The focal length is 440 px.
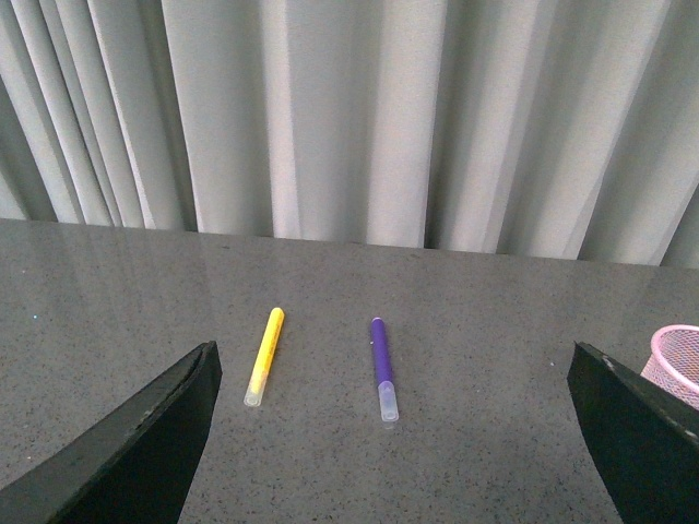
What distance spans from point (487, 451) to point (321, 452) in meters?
0.140

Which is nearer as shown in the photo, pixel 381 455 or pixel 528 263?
pixel 381 455

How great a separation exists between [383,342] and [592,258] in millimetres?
443

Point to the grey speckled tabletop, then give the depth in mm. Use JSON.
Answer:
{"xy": [493, 459], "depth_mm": 361}

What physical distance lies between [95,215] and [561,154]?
27.89 inches

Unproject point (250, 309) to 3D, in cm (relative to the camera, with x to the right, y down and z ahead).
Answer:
(-11.8, 4.9, 52.3)

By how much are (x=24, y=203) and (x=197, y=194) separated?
0.311 meters

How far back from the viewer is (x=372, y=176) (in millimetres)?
638

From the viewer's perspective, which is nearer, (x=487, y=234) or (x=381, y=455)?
(x=381, y=455)

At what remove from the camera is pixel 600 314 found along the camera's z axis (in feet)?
1.785

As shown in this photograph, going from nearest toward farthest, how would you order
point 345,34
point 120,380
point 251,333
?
point 120,380 → point 251,333 → point 345,34

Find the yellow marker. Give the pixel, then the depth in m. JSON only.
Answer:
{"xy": [264, 354], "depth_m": 0.438}

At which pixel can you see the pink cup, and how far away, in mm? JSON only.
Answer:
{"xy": [675, 360], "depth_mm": 365}

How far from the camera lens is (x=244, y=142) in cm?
63.1

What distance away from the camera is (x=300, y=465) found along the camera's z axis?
0.348m

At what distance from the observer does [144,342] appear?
46.6 cm

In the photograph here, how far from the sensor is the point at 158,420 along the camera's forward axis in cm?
7.3

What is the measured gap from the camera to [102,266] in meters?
0.590

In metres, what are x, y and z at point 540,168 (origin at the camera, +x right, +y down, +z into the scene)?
(0.277, -0.145, 0.630)

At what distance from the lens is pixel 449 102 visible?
23.27 inches

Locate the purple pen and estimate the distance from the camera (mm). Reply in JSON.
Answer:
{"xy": [381, 365], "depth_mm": 436}
